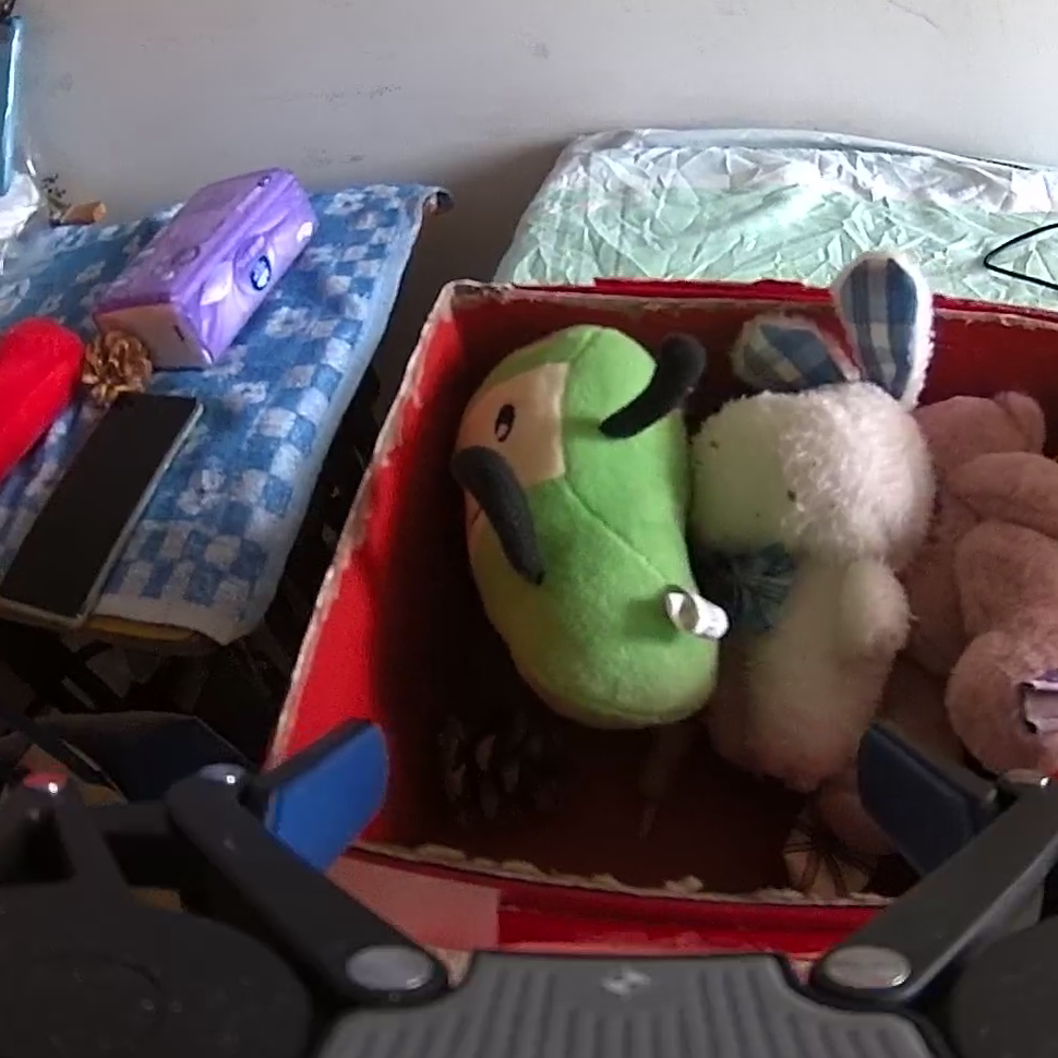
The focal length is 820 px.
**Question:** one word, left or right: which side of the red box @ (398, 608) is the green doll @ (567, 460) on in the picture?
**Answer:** Right.

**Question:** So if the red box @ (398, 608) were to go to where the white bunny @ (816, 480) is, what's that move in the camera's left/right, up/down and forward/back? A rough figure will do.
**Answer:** Right by 12cm; up by 4cm; back by 2cm.

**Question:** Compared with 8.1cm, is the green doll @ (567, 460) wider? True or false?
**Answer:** False.

